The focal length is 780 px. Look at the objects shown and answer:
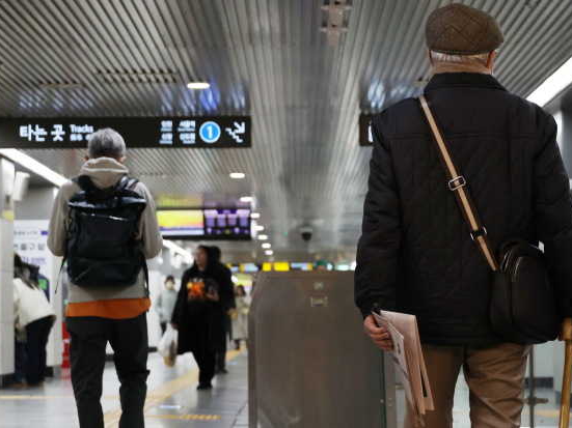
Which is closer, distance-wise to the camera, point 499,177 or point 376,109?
point 499,177

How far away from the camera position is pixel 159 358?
18.0 m

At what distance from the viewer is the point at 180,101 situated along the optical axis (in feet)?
31.4

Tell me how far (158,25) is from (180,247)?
81.5ft

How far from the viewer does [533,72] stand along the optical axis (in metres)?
8.46

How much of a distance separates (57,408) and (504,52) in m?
5.59

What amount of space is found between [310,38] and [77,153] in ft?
21.2

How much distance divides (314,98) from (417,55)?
75.6 inches

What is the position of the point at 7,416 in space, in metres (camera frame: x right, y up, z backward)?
(-2.50, -1.82, -7.02)

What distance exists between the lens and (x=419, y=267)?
7.41ft

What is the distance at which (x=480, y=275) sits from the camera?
2212 millimetres

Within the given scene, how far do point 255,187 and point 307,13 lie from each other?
33.0 ft

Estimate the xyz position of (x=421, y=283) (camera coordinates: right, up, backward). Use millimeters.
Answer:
(393, -201, -2251)

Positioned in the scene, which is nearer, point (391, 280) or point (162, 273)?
point (391, 280)

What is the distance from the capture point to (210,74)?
845 centimetres

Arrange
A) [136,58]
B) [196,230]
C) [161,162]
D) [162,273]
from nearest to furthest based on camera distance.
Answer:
[136,58], [161,162], [196,230], [162,273]

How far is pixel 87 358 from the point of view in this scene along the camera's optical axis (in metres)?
3.69

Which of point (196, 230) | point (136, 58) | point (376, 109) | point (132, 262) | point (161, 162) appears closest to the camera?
point (132, 262)

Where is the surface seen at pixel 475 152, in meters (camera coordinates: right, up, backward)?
(0.56, 0.18, -2.29)

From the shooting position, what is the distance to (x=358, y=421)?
12.5 feet

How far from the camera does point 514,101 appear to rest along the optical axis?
237cm

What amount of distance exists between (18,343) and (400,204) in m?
9.85

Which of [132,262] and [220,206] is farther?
[220,206]
